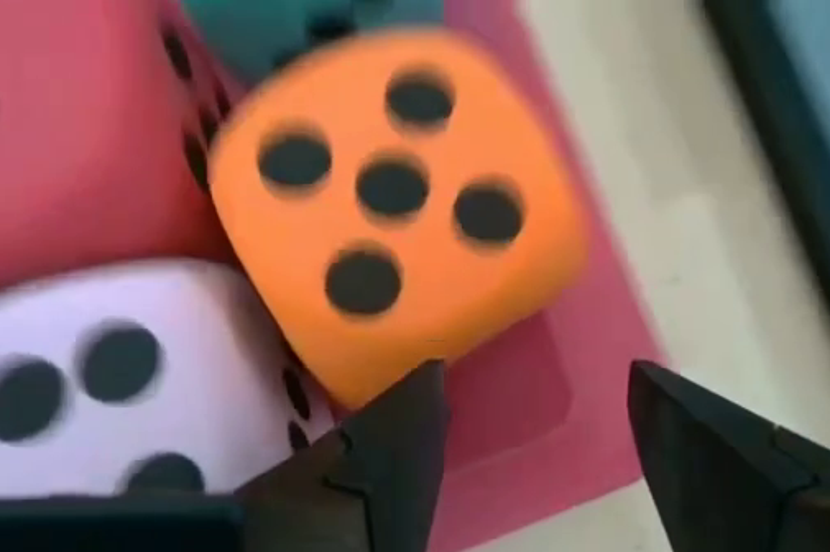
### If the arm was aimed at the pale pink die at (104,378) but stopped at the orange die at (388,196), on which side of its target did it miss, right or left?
right

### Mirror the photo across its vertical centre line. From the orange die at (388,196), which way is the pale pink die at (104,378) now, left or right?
right

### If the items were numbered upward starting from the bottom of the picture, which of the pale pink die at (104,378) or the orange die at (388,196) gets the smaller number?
the pale pink die

